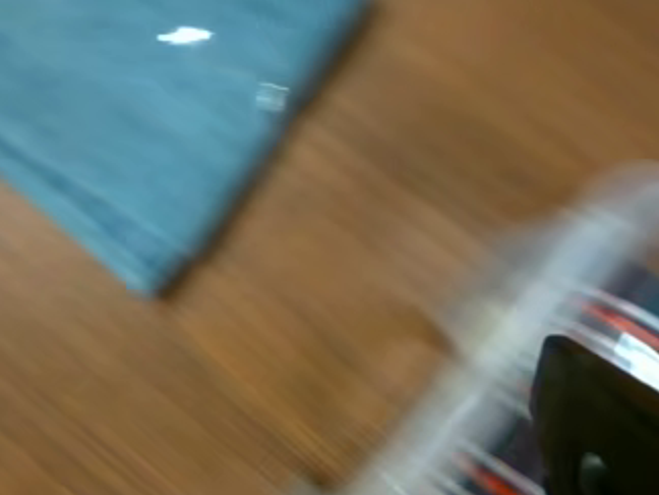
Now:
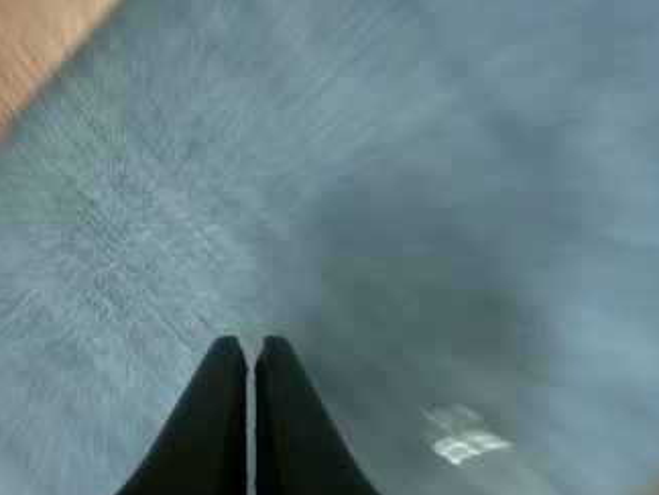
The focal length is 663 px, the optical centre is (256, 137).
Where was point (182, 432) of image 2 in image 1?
on the gripper
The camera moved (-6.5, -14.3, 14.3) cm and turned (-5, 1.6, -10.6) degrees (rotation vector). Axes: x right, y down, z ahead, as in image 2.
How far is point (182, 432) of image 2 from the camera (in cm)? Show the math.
In image 1: it moves with the camera, so can't triangulate
Depth ≈ 6.6 cm
